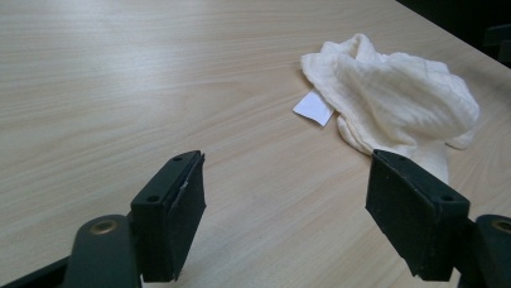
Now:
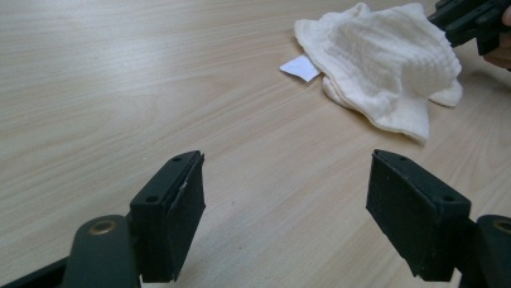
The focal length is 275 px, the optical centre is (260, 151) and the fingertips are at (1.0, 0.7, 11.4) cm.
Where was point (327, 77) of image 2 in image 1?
[342, 116]
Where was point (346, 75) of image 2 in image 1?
[360, 119]
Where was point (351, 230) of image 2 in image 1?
[354, 236]
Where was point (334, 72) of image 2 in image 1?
[349, 113]
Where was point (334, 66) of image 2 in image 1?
[348, 107]
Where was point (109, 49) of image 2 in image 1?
[122, 54]
